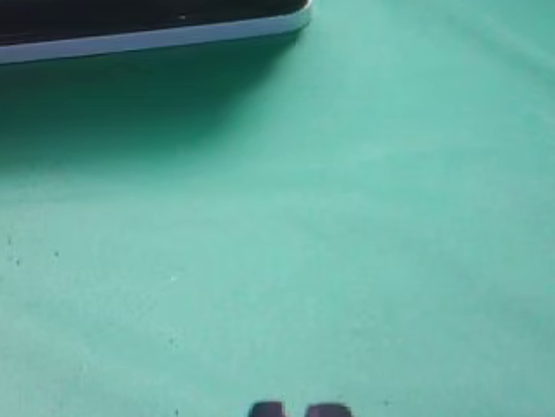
what is distance of pixel column 26, row 149 to the camera
In meters, please. 0.422
Report the depth value at pixel column 358, row 263. In meters, please. 0.333
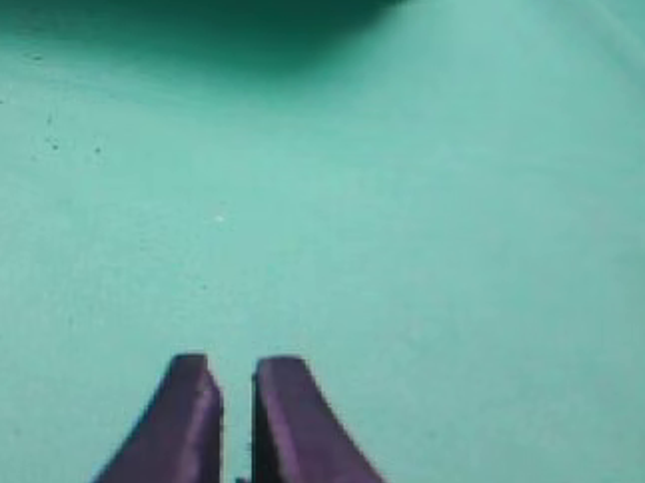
what is distance of pixel column 222, row 174 to the camera
In meters, please. 0.355
Report the depth value at pixel column 42, row 358. In meters, please. 0.283
